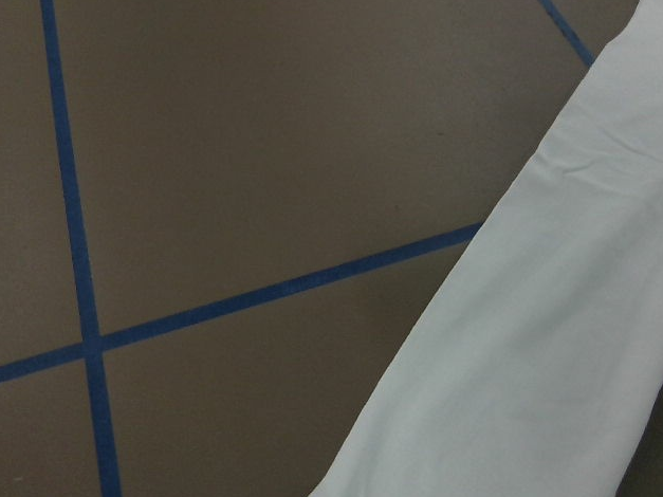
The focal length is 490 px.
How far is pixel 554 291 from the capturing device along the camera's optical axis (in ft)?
1.000

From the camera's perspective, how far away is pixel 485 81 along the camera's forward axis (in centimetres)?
37.6

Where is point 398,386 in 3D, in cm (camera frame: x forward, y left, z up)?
(28.0, -3.8, -7.9)

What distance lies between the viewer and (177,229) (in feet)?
1.047

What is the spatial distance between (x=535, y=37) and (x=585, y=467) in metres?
0.319

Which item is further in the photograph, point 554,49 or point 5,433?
point 554,49

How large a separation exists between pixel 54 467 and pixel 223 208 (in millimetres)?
174

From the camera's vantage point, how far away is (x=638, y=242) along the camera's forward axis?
0.319 meters

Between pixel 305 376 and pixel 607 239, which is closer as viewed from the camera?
pixel 305 376

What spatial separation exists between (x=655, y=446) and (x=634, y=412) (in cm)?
2.0

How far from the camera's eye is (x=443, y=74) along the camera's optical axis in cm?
37.8

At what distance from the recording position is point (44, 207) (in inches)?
12.76

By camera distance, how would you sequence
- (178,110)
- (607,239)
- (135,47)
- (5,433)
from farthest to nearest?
(135,47)
(178,110)
(607,239)
(5,433)

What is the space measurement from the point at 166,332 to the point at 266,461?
0.094 m

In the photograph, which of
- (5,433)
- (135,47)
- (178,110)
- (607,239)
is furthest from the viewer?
(135,47)

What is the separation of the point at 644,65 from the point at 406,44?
188mm

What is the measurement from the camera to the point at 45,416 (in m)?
0.270

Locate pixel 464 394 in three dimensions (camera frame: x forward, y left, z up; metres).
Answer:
(0.278, -0.076, -0.083)

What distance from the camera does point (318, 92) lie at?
0.369 m

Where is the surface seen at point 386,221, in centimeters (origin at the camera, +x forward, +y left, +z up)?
(32.4, -3.6, 1.8)

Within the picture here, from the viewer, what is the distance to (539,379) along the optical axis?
0.282 m

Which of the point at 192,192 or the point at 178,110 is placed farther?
the point at 178,110

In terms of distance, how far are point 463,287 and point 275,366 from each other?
0.125 meters
